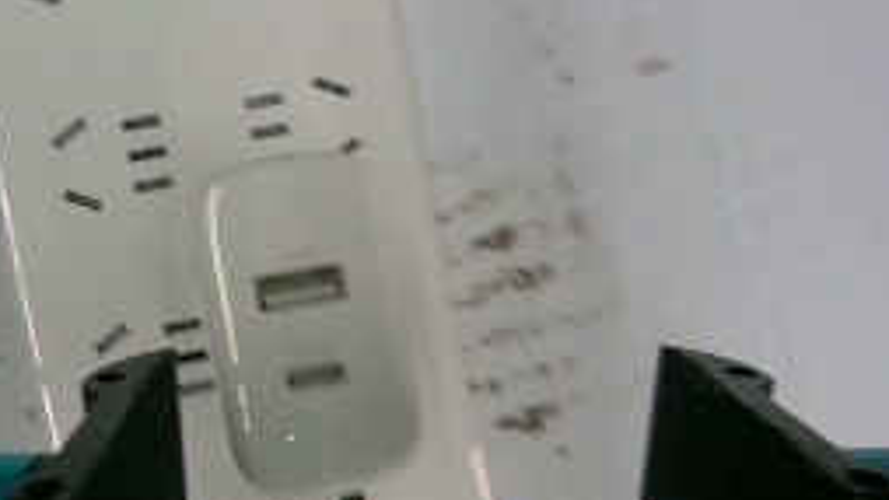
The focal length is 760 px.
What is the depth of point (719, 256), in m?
0.194
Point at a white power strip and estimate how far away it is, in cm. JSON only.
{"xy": [180, 61], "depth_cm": 15.4}
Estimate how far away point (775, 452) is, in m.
0.076
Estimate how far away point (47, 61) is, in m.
0.152
